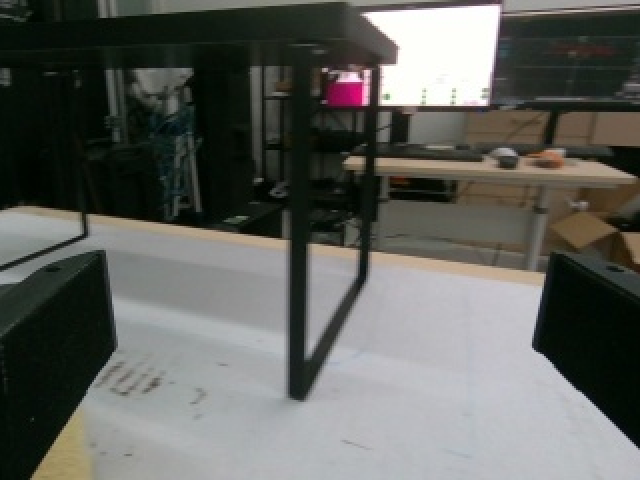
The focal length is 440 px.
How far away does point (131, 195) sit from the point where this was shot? Close to 203.8 centimetres.
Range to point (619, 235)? 187.9 centimetres.
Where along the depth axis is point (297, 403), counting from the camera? 26.2 centimetres from the camera.
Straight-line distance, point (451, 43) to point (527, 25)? Around 24.3 centimetres, point to point.
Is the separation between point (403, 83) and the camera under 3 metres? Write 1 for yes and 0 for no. 1
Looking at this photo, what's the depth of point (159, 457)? Estimated at 21.7 centimetres.
